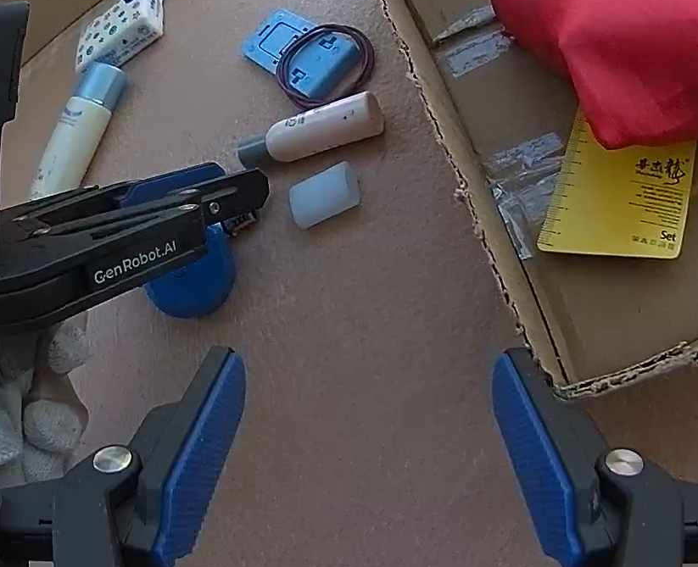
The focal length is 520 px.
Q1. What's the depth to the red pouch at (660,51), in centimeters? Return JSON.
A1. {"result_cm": 12.4}

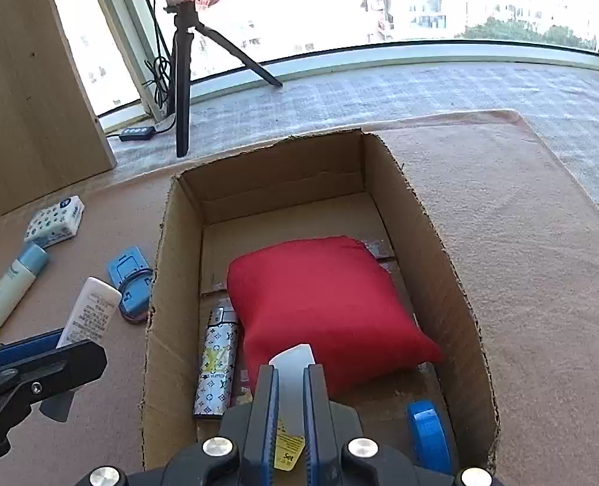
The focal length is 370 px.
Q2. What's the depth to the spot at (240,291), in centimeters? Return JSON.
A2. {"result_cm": 22.1}

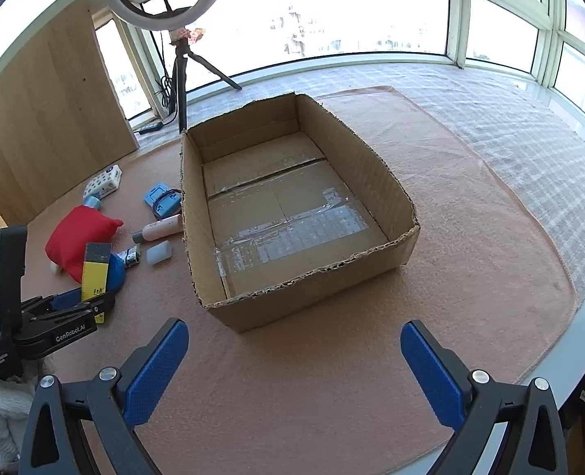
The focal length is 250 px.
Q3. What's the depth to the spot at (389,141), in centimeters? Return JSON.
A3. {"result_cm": 31.5}

